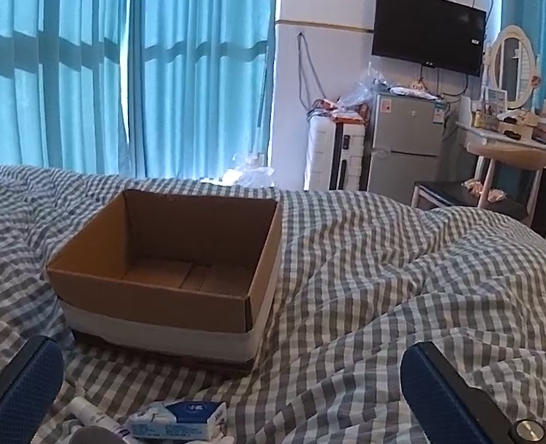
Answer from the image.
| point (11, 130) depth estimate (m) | 1.24 |
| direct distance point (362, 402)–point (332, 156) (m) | 1.87 |
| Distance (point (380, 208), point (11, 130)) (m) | 1.29 |
